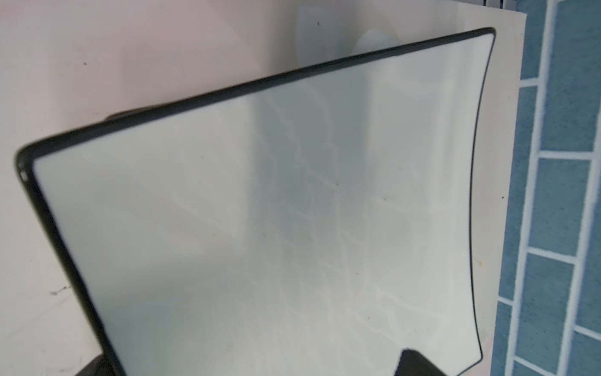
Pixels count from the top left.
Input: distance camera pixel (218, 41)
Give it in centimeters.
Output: 12.0 cm
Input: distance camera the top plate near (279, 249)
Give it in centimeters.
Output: 13.4 cm
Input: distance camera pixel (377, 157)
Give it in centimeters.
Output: 17.1 cm
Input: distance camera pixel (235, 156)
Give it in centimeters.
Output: 11.6 cm
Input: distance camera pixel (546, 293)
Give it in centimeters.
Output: 33.2 cm
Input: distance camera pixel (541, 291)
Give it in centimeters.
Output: 33.4 cm
